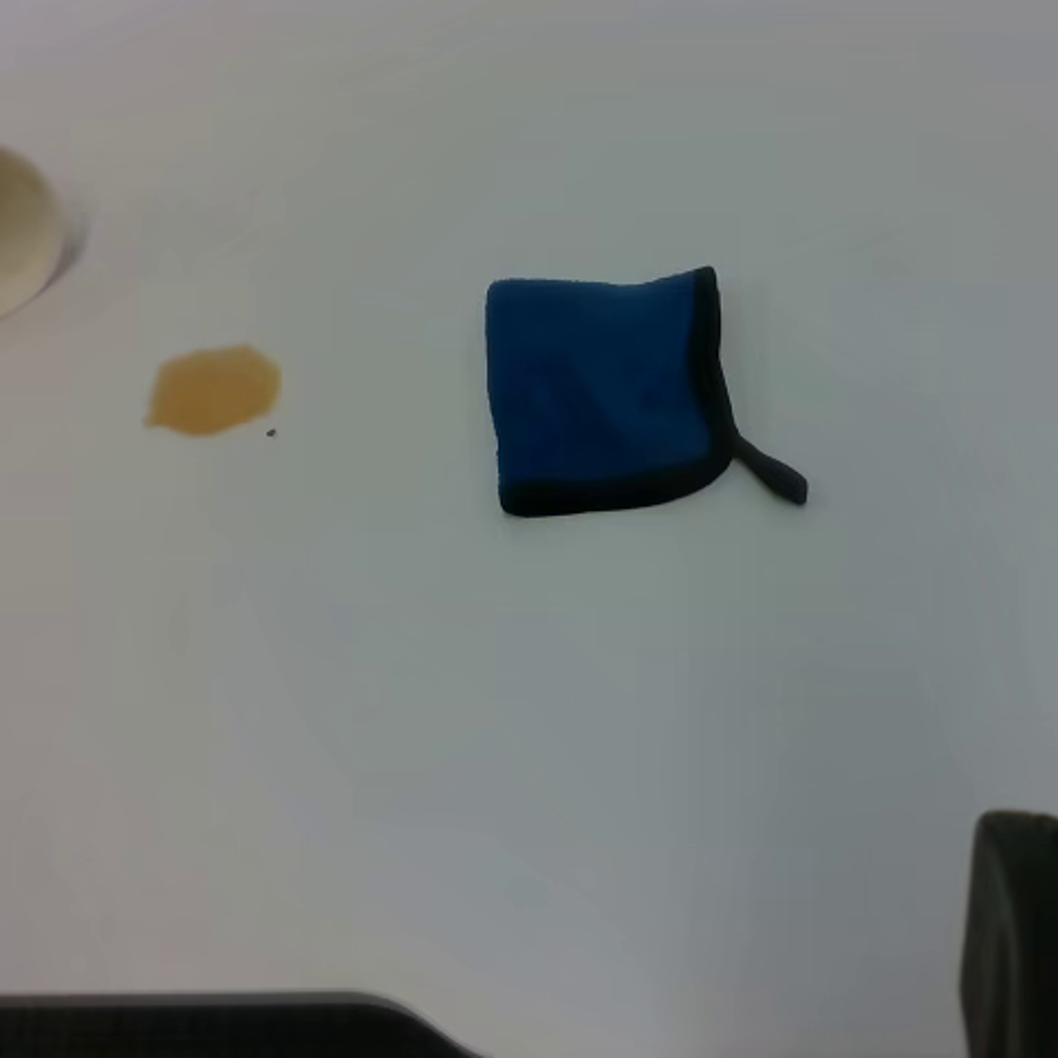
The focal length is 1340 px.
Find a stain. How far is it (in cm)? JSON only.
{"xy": [214, 389], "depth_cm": 61.0}
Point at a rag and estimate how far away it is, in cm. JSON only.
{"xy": [594, 400], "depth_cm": 58.2}
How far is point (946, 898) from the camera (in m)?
0.47
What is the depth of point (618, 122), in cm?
68.7
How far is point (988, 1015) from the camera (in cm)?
8.9
